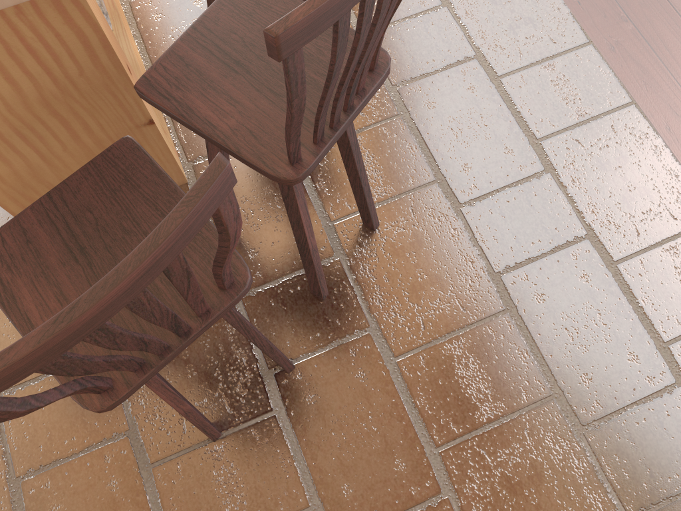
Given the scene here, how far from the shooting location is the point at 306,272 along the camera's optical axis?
1830mm

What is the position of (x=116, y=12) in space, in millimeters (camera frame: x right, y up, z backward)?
(-807, 875, -2128)

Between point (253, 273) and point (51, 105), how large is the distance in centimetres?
79

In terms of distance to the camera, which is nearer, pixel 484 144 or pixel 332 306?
pixel 332 306

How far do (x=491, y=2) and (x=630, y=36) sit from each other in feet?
1.82

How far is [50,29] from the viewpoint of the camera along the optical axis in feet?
4.36

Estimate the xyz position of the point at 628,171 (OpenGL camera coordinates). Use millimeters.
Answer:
(1029, 301, -2110)

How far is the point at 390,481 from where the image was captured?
5.79 feet

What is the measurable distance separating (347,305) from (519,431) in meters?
0.66

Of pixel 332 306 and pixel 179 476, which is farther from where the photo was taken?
pixel 332 306

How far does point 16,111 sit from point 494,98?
1.60m

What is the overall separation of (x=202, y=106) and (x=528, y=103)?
1.42 metres

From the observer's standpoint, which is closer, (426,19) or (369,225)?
(369,225)

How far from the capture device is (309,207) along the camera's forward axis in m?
2.08

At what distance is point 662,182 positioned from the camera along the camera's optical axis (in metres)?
2.09

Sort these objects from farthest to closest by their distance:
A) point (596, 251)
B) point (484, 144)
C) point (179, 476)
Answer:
point (484, 144)
point (596, 251)
point (179, 476)

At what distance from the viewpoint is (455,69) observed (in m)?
2.27

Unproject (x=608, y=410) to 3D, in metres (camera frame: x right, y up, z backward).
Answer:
(0.83, -0.48, -1.83)

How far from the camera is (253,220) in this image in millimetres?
2064

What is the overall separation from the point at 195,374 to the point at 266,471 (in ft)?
1.24

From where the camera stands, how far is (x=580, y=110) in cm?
220

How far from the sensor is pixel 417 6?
2375 mm

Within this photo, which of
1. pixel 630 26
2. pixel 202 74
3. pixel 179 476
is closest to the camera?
pixel 202 74
